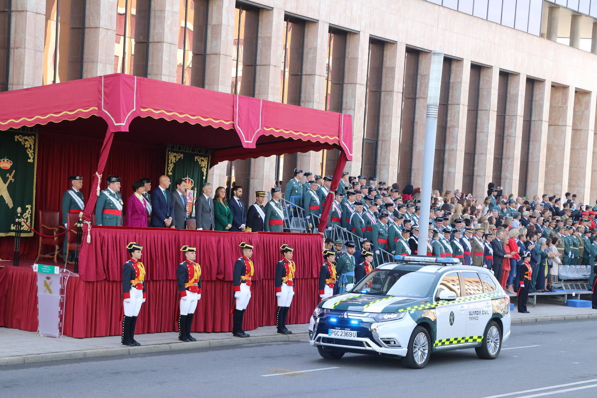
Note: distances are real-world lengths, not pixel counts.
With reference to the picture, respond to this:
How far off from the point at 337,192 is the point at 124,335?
33.4 feet

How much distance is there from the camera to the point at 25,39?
21.8 m

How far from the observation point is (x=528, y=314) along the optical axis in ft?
81.9

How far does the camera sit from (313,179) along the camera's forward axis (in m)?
22.2

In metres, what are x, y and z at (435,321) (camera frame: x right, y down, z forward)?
(2.30, 2.06, 13.20)

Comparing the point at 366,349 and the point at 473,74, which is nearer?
the point at 366,349

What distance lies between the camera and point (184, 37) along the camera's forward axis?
27.5 m

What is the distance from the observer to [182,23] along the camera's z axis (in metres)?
27.4

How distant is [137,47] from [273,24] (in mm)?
5862

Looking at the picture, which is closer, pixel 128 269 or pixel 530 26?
pixel 128 269

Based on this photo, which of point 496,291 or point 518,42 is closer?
point 496,291

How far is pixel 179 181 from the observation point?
16688mm

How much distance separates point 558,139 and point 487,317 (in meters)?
35.1

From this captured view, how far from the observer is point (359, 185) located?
77.4ft

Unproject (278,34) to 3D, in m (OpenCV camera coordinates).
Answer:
(-0.76, -6.21, 29.81)

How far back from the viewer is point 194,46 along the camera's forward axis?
91.5 ft

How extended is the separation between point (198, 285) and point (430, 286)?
4225 mm

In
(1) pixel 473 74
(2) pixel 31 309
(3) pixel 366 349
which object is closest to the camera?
(3) pixel 366 349

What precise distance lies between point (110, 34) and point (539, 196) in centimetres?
2884

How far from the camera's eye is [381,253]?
2152cm

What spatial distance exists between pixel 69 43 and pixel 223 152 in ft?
22.2

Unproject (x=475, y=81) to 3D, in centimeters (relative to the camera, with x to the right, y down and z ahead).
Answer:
(930, -616, 4128)

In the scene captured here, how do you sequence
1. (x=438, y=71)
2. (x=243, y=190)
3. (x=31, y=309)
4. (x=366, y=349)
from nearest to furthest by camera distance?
(x=366, y=349), (x=31, y=309), (x=438, y=71), (x=243, y=190)
